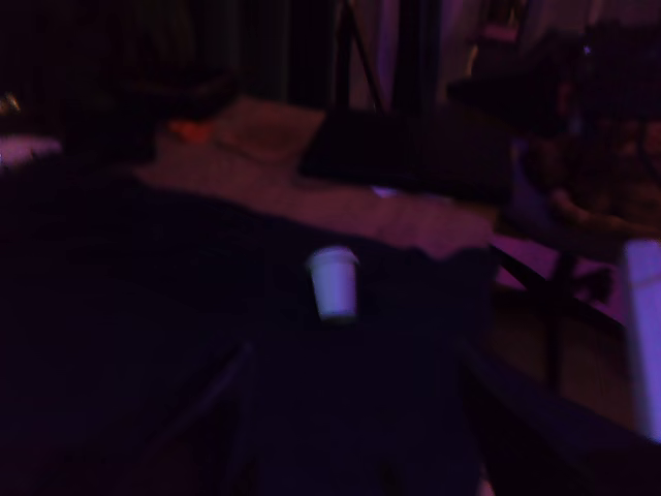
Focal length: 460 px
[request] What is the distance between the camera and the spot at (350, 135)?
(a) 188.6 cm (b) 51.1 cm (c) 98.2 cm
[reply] b
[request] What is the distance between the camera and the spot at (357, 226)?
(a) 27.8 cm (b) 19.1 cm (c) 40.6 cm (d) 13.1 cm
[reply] c
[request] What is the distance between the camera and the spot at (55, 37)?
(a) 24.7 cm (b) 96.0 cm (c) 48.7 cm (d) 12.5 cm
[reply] c
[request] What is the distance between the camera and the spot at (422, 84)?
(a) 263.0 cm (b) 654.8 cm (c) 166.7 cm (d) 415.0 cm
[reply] c
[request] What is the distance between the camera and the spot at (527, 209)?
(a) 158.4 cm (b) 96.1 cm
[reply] b
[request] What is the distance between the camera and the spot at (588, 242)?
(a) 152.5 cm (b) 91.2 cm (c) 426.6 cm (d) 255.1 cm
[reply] b
